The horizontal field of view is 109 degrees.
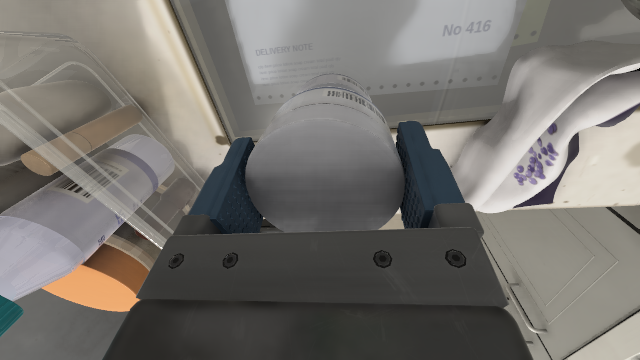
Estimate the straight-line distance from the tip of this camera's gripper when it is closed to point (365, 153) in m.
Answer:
0.04

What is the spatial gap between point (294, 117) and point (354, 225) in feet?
0.21

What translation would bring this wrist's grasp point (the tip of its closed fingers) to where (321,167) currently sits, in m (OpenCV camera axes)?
(-0.003, 0.008, -0.030)

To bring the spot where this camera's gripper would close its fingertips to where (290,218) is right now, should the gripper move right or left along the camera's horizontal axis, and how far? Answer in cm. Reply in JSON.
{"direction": "left", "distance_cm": 1.9}

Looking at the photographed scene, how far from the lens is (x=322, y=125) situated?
3.49 inches

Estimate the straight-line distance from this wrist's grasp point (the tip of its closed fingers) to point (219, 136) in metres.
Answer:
0.13

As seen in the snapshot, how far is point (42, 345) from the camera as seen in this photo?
5.175 ft

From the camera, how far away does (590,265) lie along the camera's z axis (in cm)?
46.0

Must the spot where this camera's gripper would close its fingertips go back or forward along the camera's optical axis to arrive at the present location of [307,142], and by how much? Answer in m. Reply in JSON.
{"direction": "back", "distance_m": 0.037}

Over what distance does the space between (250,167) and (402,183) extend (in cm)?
6.9

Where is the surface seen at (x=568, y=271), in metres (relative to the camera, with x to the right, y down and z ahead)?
(0.551, 0.203, 0.510)

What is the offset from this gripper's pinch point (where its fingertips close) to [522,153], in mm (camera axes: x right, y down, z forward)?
(128, -4, 19)

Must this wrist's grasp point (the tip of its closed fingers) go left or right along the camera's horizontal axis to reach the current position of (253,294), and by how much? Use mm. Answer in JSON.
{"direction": "left", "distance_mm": 21}

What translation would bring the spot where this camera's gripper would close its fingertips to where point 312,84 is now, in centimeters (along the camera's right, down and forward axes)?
(-0.9, -5.0, 2.2)

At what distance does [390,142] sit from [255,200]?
0.232 ft

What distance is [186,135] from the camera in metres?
0.21

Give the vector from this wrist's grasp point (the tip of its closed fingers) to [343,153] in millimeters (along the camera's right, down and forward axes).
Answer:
(6, 2, -35)

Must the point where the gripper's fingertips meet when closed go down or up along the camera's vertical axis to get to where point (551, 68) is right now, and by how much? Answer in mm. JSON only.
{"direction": "up", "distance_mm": 51}

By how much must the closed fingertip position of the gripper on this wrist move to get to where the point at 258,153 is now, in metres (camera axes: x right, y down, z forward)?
(-0.030, 0.002, -0.032)

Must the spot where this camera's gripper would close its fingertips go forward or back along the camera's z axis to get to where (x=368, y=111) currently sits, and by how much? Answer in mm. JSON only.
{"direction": "back", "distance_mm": 24}
